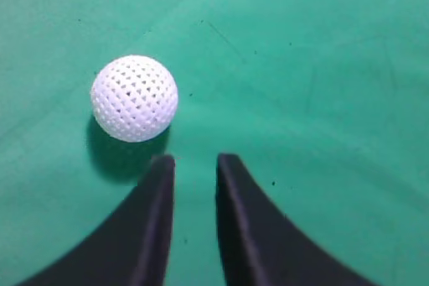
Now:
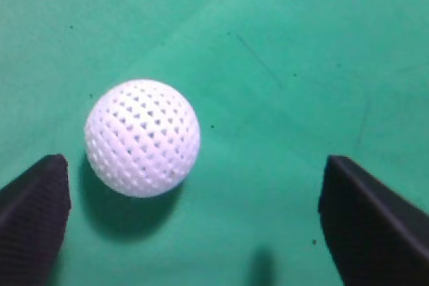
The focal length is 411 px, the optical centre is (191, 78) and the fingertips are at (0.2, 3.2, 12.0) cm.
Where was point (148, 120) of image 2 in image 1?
[137, 81]
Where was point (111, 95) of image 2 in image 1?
[110, 66]
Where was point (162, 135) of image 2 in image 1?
[148, 92]
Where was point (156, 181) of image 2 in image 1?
[143, 125]
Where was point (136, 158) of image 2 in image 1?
[129, 108]
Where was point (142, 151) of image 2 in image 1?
[133, 103]
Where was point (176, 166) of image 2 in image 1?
[158, 115]
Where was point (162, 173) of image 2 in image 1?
[147, 119]
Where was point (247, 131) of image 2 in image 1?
[218, 96]
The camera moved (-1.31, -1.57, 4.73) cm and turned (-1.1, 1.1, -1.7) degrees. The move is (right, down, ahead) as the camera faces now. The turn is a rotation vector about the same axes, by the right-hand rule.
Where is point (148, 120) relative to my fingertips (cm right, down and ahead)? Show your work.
Same point in image 1: (137, 81)
Lens distortion: small
With the camera's turn undone = (137, 81) rotated by (1.1, -1.1, 1.7) degrees = (129, 71)
Disparity in y = 71 - 120 = -49 px
Pixels from centre = 71 - 78 = -7 px
Depth = (focal length × move down - pixels from centre × move ahead) / disparity = (411 × (-1.57) - (-7) × 4.73) / (-49) = (-645.27 - (-33.11)) / (-49) = -612.16 / (-49) = 12.5 cm
Right of the camera = (x - centre x) × depth / focal length = (148 - 191) × 12.5 / 411 = -1.3 cm
Down from the camera = (y - centre y) × depth / focal length = (120 - 78) × 12.5 / 411 = 1.3 cm
Offset = (right, down, depth) - fingertips = (-1.3, 1.3, 12.5) - (0.2, 3.2, 12.0) = (-1.5, -1.9, 0.5) cm
Is that point where the fingertips would close? maybe
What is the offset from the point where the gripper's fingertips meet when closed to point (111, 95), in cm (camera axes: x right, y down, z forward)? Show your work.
Same point in image 1: (110, 66)
Lens distortion: small
With the camera's turn undone = (110, 66) rotated by (1.1, -1.1, 1.7) degrees = (102, 56)
Disparity in y = 56 - 95 = -39 px
Pixels from centre = 56 - 78 = -22 px
Depth = (focal length × move down - pixels from centre × move ahead) / disparity = (411 × (-1.57) - (-22) × 4.73) / (-39) = (-645.27 - (-104.06)) / (-39) = -541.21 / (-39) = 13.9 cm
Right of the camera = (x - centre x) × depth / focal length = (111 - 191) × 13.9 / 411 = -2.7 cm
Down from the camera = (y - centre y) × depth / focal length = (95 - 78) × 13.9 / 411 = 0.6 cm
Offset = (right, down, depth) - fingertips = (-2.7, 0.6, 13.9) - (0.2, 3.2, 12.0) = (-2.9, -2.6, 1.9) cm
Is that point where the fingertips would close? no
